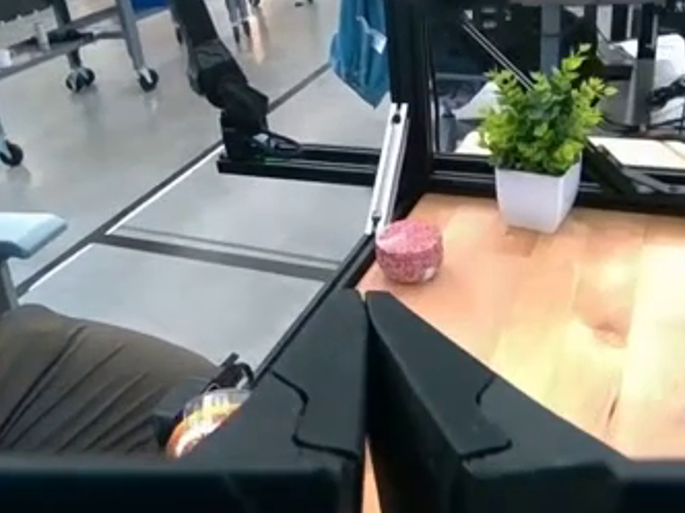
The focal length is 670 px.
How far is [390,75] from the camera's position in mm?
719

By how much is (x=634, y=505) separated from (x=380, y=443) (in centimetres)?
5.8

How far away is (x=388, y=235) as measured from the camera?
639mm

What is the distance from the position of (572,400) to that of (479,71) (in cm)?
35.3

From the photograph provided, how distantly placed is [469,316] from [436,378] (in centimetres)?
51.1

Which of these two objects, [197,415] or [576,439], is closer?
[576,439]

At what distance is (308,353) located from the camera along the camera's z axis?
81mm

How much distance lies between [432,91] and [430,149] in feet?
0.224

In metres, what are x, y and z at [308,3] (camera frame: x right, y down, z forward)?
(-0.280, -2.074, 5.315)

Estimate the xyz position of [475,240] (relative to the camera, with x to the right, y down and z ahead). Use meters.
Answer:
(0.132, -0.018, 0.678)

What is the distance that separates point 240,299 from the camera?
82.18 inches

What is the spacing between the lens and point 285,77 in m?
3.891

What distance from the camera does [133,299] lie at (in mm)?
2161

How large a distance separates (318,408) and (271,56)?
450.3 cm

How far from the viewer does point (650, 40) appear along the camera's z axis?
2.743 meters

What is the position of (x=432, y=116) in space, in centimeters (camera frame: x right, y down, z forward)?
(9.9, -15.7, 74.2)

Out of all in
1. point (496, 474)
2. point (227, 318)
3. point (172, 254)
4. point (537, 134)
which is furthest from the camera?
point (172, 254)

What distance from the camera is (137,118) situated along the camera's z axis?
3.675m

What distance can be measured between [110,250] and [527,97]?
6.988 feet

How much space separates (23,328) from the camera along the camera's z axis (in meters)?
0.931

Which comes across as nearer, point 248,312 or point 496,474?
point 496,474

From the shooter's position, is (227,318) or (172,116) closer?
(227,318)

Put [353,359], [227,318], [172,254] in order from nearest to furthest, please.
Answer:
[353,359], [227,318], [172,254]
